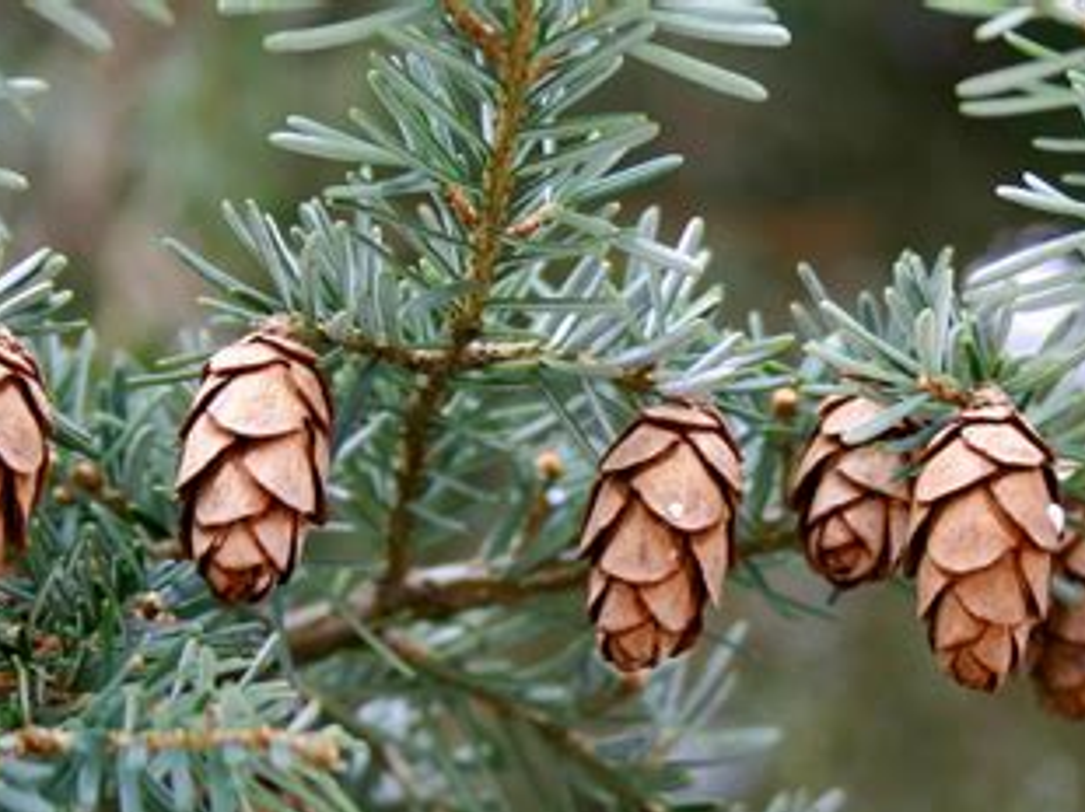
> need width of the pine cone seen at column 985, row 540
(in centimetres)
Around 1.1 cm.
> How far does the pine cone seen at column 985, row 540 extend at its longest in centimetres?
Around 2.2 cm.
> Find the depth of the pine cone seen at column 985, row 540. (in centimetres)
Around 23.2 cm.
